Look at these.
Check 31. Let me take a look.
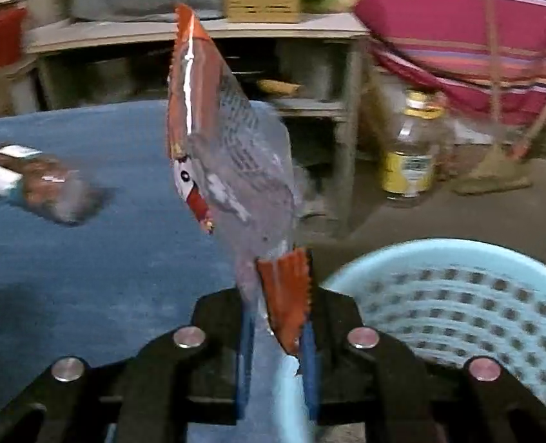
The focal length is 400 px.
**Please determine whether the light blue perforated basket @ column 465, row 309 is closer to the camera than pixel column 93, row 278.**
nope

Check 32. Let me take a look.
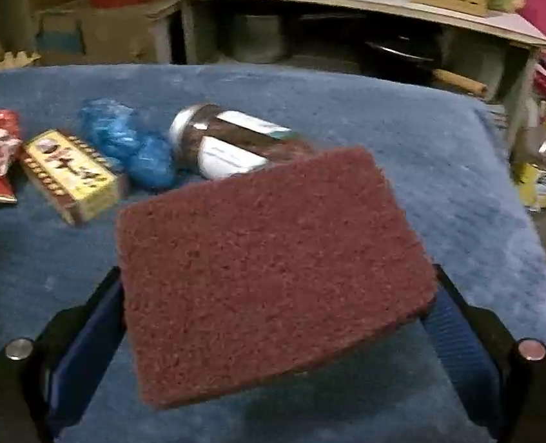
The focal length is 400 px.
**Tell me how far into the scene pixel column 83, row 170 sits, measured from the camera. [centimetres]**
I'd say 29.2 centimeters.

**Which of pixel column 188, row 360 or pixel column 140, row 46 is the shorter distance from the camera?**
Pixel column 188, row 360.

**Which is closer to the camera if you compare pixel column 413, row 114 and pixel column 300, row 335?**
That's pixel column 300, row 335.

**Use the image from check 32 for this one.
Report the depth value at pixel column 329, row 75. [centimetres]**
Its depth is about 43.7 centimeters.

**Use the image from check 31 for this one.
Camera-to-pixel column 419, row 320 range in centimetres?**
34.4 centimeters, roughly.

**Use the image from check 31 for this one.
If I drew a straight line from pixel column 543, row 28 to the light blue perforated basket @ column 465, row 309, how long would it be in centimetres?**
Around 126.6 centimeters.

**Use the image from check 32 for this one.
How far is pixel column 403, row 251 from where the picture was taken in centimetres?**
The depth is 10.7 centimeters.

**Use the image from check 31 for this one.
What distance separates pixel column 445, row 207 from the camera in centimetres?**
Somewhere near 113.4 centimeters.

